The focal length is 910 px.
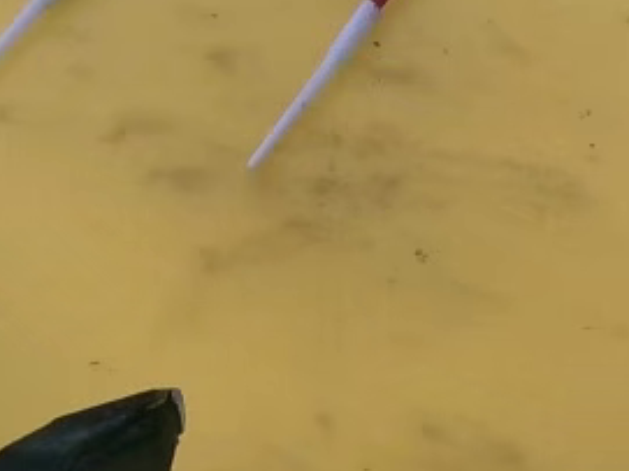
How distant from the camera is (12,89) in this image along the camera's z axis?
0.197 m

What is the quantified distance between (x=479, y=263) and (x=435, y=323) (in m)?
0.015

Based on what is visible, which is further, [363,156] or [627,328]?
[363,156]

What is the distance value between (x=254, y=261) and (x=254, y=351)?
0.71 inches

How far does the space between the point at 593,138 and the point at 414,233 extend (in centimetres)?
4.1

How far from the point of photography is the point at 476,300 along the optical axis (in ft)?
0.540

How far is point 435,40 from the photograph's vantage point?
0.629 feet

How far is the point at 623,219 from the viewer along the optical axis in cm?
16.8

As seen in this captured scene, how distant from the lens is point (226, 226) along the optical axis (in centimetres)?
17.8

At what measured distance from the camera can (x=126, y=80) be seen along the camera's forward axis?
0.196m

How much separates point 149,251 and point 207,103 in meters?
0.034

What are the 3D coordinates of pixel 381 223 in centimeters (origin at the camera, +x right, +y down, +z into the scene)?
(1.3, -0.2, 17.4)

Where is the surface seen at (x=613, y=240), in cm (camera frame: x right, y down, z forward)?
(5.7, 0.1, 16.6)

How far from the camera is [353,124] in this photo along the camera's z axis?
18.5cm

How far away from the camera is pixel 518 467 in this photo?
149 mm

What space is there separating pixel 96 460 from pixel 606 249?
11.4 centimetres

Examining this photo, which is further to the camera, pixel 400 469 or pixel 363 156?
pixel 363 156

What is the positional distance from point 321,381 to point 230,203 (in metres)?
0.041

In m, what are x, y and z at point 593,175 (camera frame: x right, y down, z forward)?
(0.055, -0.012, 0.173)

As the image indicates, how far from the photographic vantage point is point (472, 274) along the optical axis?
16.7cm
